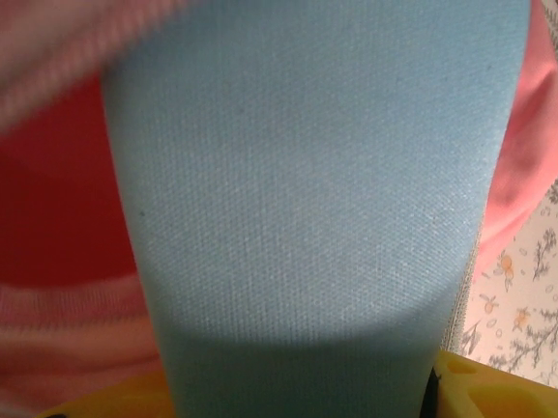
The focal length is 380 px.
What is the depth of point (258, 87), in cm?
4.9
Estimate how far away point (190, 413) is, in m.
0.06
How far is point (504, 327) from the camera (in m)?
0.30
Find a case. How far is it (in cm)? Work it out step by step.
Location: (308, 242)
Edge pixels: (130, 231), (477, 231)
Size in pixels = 477 - 130 = 347 px
True size ≈ 5.4 cm
Distance = focal length * true size / size in pixels = 380 * 5.4 / 347 = 5.9 cm
